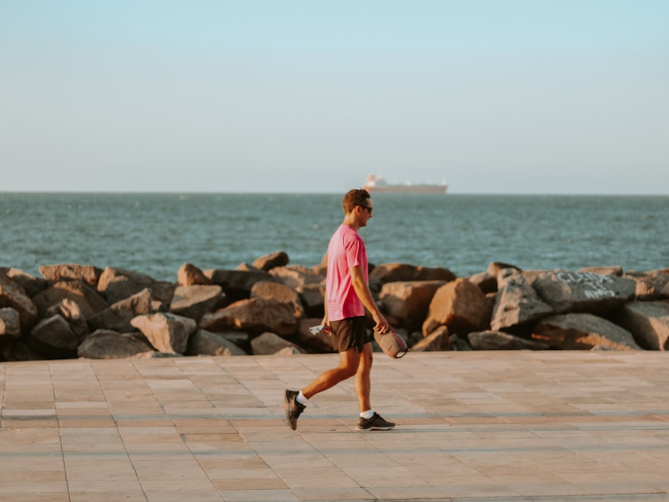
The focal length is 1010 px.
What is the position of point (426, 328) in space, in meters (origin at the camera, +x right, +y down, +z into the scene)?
(1.33, 1.12, 14.62)

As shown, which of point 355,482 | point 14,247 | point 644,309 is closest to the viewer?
point 355,482

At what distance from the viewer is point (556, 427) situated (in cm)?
767

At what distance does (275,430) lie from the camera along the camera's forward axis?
24.2ft

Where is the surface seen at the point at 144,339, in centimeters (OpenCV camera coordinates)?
(-244, 114, 1303)

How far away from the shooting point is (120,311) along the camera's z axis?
49.7ft

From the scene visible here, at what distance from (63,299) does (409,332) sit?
5.25m

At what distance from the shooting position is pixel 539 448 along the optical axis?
697 centimetres

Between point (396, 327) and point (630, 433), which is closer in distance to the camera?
point (630, 433)

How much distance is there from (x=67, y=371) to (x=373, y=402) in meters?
3.22

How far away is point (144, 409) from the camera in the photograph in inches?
315

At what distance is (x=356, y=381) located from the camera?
295 inches

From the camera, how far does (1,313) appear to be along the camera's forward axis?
521 inches

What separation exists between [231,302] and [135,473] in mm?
11591

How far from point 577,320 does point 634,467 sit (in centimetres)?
733

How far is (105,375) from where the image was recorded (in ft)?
31.6

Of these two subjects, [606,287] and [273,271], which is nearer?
[606,287]

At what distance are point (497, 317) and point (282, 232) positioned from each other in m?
51.0

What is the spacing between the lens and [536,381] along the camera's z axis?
31.8ft

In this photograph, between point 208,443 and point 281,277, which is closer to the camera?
point 208,443

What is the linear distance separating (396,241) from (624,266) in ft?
56.0

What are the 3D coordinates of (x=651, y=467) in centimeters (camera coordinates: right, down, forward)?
(202, 138, 644)

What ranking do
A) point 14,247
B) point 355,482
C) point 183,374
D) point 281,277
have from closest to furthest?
point 355,482 → point 183,374 → point 281,277 → point 14,247
